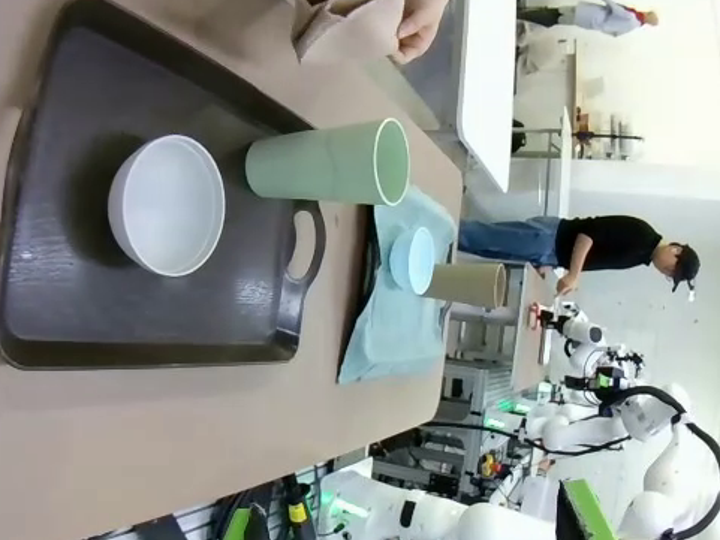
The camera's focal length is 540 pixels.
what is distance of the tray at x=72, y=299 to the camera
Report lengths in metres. 0.42 m
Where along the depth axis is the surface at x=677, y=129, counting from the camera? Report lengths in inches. 123 in
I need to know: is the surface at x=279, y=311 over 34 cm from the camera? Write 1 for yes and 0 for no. 1
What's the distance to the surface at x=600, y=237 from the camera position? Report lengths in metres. 2.28 m
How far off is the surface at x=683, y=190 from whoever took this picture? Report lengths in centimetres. 314 cm
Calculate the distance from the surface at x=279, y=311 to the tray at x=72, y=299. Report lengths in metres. 0.32 m
